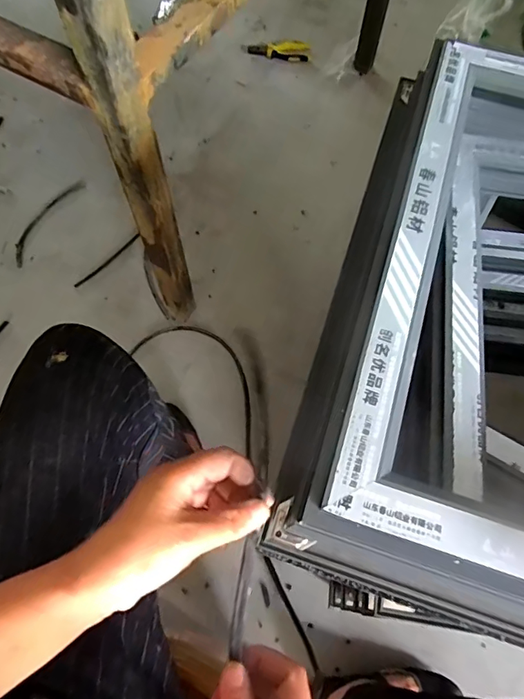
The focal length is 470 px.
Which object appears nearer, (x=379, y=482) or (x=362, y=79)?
(x=379, y=482)

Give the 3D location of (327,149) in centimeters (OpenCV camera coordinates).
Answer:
(16.5, -50.2, 116.0)

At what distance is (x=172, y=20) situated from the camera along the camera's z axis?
0.577 m

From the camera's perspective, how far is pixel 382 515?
0.959 feet

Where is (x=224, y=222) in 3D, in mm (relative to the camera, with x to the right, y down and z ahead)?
(-92, -314, 1146)

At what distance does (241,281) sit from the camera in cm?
107.8

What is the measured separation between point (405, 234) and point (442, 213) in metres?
0.042

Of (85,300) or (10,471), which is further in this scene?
(85,300)

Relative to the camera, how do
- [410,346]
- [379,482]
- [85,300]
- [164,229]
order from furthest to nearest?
1. [85,300]
2. [164,229]
3. [410,346]
4. [379,482]

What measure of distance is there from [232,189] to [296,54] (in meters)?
0.505

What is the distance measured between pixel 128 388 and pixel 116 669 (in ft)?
0.830

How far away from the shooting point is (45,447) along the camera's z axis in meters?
0.427

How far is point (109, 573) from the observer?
268mm

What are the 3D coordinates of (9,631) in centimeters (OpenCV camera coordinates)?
(-13.9, 15.5, 26.0)

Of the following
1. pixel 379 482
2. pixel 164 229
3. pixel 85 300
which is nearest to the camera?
pixel 379 482

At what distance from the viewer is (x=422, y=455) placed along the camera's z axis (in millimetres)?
396

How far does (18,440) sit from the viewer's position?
427mm

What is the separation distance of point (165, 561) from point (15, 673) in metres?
0.111

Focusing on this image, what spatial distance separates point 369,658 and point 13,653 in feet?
2.239

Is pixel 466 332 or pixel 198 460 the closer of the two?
pixel 198 460

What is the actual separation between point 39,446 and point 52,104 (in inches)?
45.00

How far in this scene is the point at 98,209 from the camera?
3.634 feet

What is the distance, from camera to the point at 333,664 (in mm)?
771
